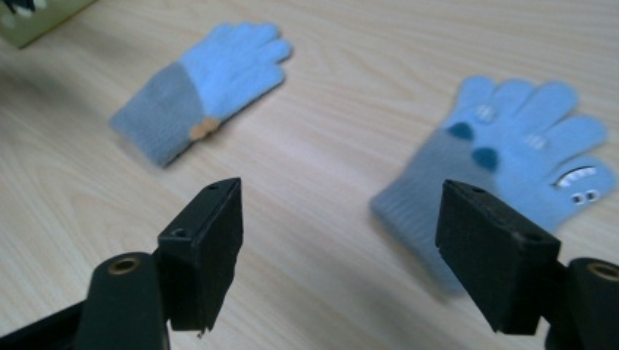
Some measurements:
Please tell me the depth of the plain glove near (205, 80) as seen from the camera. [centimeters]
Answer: Approximately 21.8 centimeters
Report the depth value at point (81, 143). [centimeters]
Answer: Approximately 22.1 centimeters
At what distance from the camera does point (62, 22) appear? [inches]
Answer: Approximately 11.9 inches
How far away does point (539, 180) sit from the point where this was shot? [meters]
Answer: Approximately 0.150 meters
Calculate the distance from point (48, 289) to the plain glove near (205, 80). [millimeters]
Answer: Approximately 151 millimeters
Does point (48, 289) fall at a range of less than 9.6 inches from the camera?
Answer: Yes
